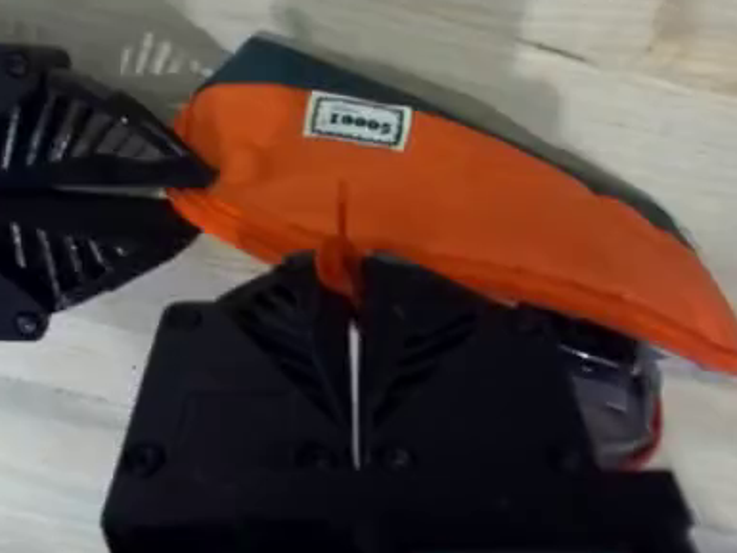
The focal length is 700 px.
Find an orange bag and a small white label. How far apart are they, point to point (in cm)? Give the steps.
Orange bag: pixel (357, 176), depth ≈ 23.9 cm
Small white label: pixel (349, 119), depth ≈ 25.0 cm
Gap in the image plane ≈ 2.1 cm
Depth gap = 25.0 - 23.9 = 1.1 cm
Straight-line distance = √(gap in the image plane² + depth gap²) = √(2.1² + 1.1²) = 2.4 cm
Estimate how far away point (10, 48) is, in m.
0.188
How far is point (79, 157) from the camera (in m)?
0.207
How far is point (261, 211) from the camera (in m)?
0.228
